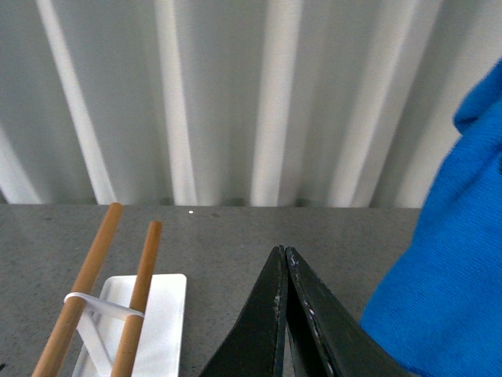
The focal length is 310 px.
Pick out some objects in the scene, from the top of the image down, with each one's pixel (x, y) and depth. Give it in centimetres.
- white curtain: [321, 103], 50.9 cm
- wooden stick rack: [50, 362], 19.7 cm

